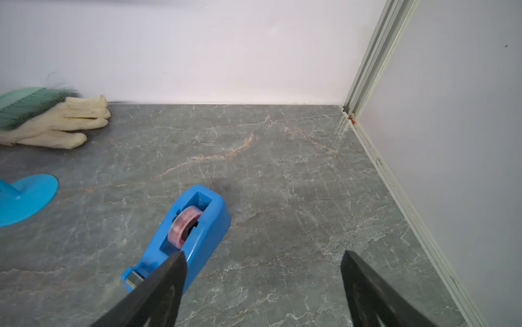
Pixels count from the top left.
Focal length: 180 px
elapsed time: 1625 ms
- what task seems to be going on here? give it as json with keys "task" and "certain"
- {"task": "possibly reaching for or moving the tape dispenser, though nothing is being held yet", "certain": false}
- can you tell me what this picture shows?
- a blue tape dispenser with a pinkish roll sits on a grey marble-look surface between two dark gripper fingers, with a cream hand-shaped item, something green and a round bright blue piece over on the left and pale walls behind.
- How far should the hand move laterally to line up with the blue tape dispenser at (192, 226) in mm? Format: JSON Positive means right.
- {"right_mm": -77}
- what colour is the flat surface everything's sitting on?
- dark grey with faint brownish veins
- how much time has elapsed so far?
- 1625 ms have elapsed.
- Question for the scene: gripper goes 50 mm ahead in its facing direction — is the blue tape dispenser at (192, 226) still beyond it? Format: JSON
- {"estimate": true}
